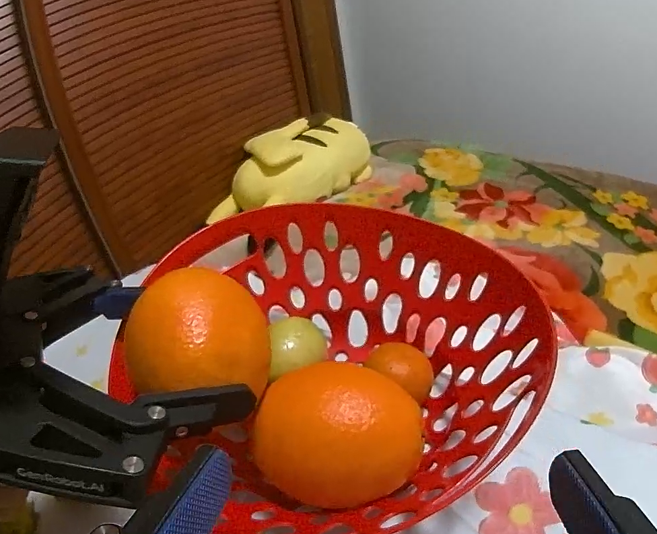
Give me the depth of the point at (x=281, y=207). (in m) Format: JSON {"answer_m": 0.304}
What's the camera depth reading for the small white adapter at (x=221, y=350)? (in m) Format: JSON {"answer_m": null}
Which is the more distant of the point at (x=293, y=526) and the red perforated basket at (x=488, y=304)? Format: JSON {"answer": "red perforated basket at (x=488, y=304)"}
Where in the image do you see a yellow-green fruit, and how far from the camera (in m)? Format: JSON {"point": [297, 345], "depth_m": 0.267}
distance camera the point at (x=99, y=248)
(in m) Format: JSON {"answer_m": 0.840}
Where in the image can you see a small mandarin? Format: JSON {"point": [401, 368]}
